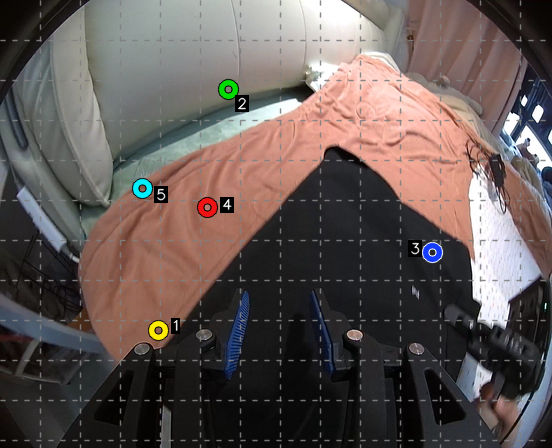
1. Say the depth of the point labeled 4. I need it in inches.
9.4 inches
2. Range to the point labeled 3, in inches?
7.9 inches
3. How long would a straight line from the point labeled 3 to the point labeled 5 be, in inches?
14.3 inches
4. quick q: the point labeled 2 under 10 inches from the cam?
no
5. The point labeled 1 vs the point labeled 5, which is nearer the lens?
the point labeled 1
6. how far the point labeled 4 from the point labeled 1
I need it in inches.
5.8 inches
